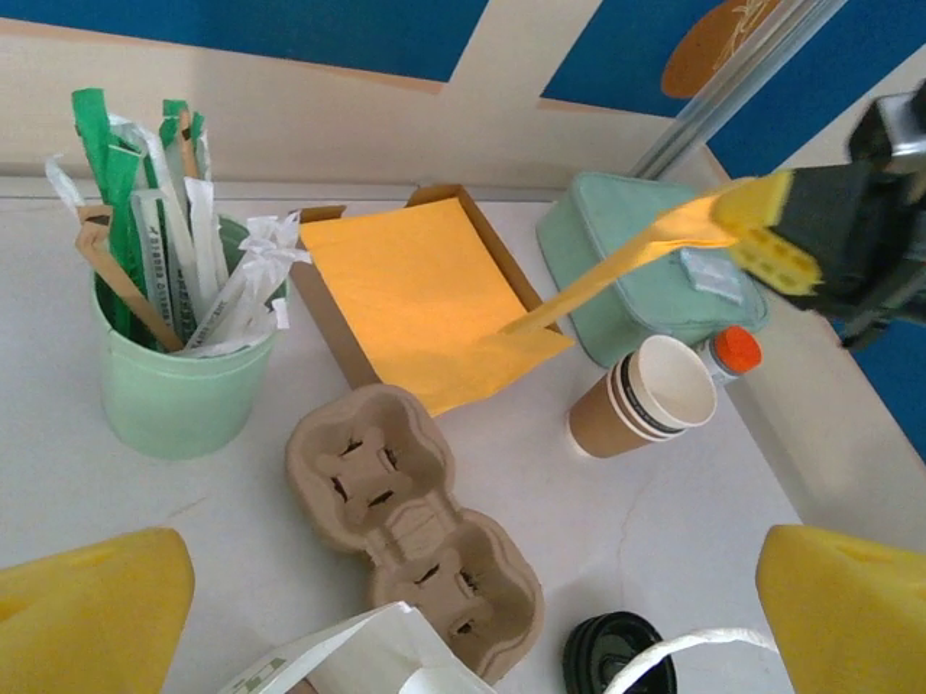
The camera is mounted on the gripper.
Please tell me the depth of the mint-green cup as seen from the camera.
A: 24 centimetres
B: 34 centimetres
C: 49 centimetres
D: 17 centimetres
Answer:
B: 34 centimetres
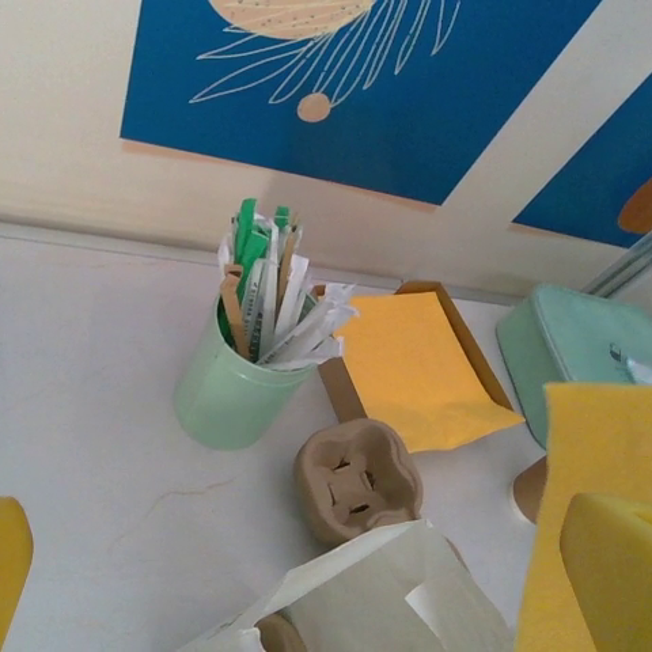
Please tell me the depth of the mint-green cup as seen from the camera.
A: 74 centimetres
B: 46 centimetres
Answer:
B: 46 centimetres
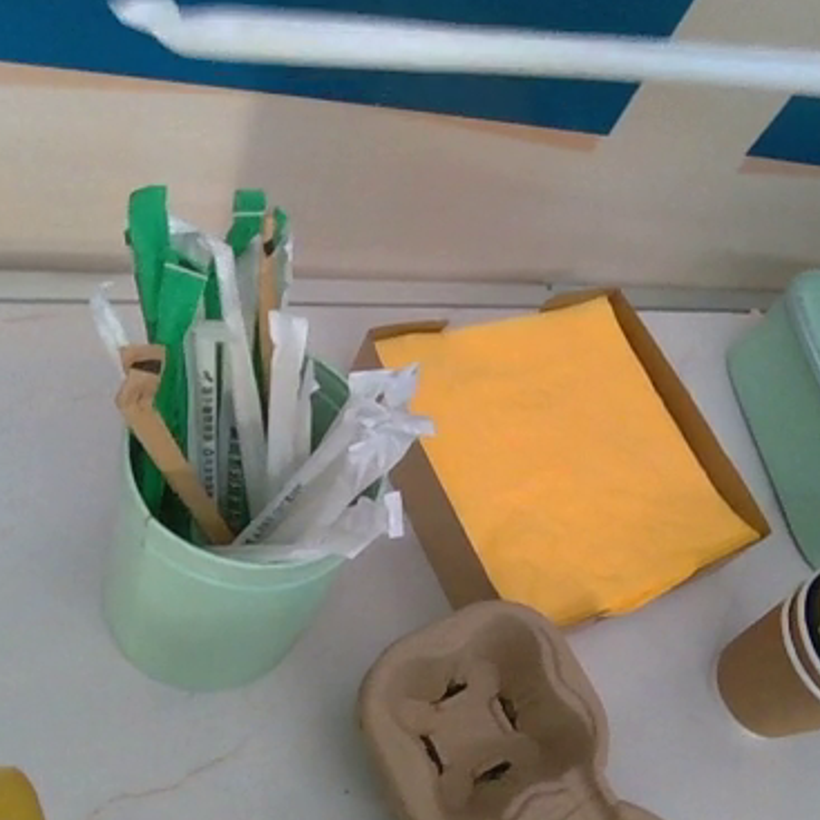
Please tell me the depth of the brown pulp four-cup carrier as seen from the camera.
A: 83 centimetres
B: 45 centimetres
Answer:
B: 45 centimetres
